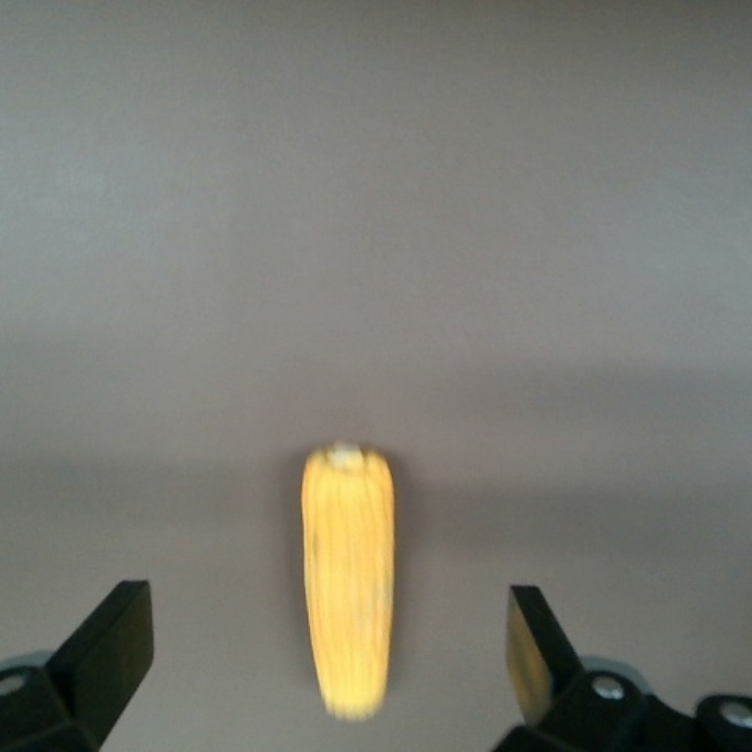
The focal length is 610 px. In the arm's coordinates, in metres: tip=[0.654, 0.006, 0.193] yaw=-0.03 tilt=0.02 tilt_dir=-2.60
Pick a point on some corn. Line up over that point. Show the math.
Corn: pixel (348, 502)
Where the gripper would land: (359, 439)
Error right in the image ≈ -0.005 m
Error up in the image ≈ -0.026 m
Image right, in the arm's axes = (cos(yaw), sin(yaw)) = (cos(-0.03), sin(-0.03)) = (1.000, -0.030)
Image up, in the arm's axes = (-sin(yaw), cos(yaw)) = (0.030, 1.000)
Move = error right · image right + error up · image up = -0.005 · (1.000, -0.030) + (-0.026) · (0.030, 1.000) = (-0.006, -0.026) m
New position = tip + move = (0.654, 0.006) + (-0.006, -0.026) = (0.648, -0.020) m
Length of the move = √((-0.006)² + (-0.026)²) = 0.027 m
Already lined up (within 0.02 m)? 0.027 ≥ 0.02, so no
